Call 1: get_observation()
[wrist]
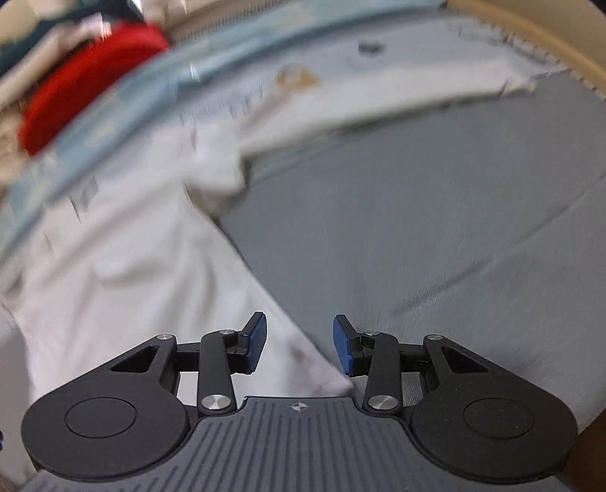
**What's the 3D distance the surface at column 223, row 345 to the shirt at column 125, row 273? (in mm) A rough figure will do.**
289 mm

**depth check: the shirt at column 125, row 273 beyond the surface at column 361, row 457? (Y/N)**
Y

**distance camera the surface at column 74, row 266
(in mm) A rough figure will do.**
355 mm

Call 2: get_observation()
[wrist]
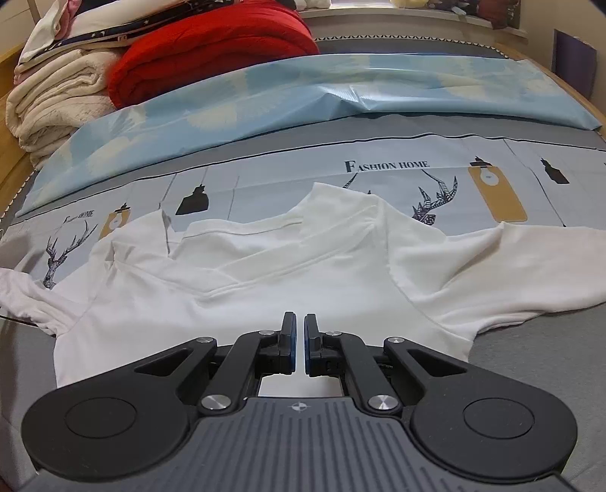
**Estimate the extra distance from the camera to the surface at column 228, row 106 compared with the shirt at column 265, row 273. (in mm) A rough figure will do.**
236 mm

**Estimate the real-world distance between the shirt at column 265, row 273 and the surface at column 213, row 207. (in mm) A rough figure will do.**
156 mm

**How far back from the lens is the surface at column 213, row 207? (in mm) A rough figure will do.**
409 mm

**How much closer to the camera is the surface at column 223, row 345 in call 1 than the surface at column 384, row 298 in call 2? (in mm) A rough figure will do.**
187 mm

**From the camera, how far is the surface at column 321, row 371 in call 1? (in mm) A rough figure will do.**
200 mm

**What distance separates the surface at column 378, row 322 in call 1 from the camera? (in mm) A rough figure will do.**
206 mm

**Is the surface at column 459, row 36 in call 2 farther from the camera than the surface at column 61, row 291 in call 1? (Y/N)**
Y

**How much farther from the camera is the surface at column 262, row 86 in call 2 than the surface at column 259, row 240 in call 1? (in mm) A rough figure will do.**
313 mm

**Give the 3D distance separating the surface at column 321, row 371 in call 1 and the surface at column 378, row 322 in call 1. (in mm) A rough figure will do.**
56 mm

